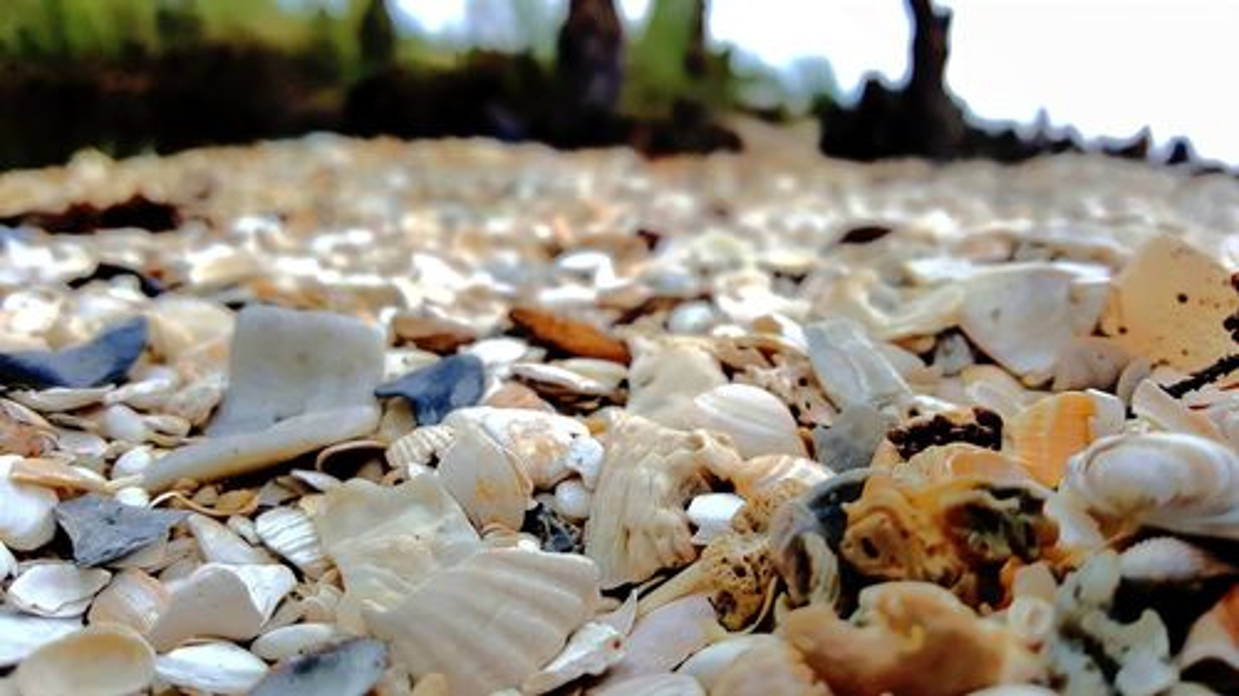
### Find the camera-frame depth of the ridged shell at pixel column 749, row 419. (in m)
approx. 0.359 m

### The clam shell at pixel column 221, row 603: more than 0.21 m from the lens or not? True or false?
true

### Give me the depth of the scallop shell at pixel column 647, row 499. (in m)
approx. 0.327 m

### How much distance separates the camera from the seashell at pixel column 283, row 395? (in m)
approx. 0.390 m

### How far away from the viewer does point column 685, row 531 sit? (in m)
approx. 0.320 m

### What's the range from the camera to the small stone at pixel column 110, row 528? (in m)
approx. 0.322 m

